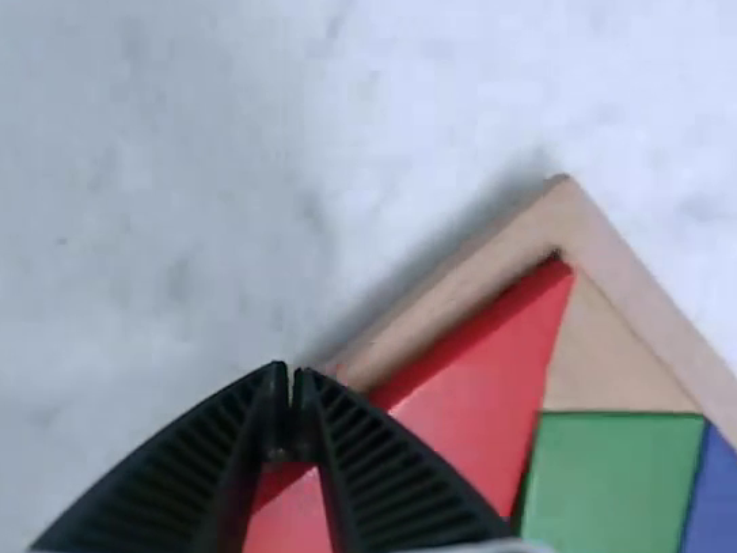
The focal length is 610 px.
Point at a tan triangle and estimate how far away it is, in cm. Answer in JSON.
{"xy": [603, 367], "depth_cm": 12.9}
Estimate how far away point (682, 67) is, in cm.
11.8
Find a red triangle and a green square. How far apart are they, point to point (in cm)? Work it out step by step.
Red triangle: at (475, 387), depth ≈ 12.7 cm
Green square: at (614, 481), depth ≈ 13.6 cm
Offset in the image plane ≈ 3.9 cm
Depth offset = 13.6 - 12.7 = 0.9 cm
Straight-line distance = √(offset in the image plane² + depth offset²) = √(3.9² + 0.9²) = 4.0 cm
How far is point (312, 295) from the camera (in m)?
0.124
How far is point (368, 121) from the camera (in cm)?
11.9
